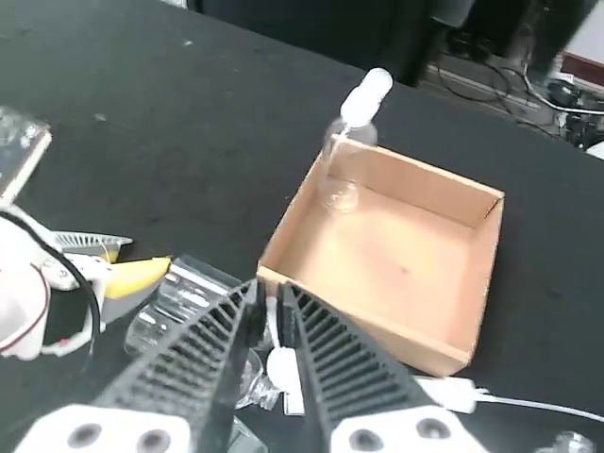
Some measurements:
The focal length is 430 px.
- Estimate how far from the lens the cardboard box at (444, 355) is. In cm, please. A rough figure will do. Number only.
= 30
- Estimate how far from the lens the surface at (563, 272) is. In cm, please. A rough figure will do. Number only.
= 36
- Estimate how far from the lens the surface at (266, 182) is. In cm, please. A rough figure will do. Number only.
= 41
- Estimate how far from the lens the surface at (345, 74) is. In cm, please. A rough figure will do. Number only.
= 48
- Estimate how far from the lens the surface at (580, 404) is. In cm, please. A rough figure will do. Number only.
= 31
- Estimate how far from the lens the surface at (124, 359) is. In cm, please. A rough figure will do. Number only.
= 33
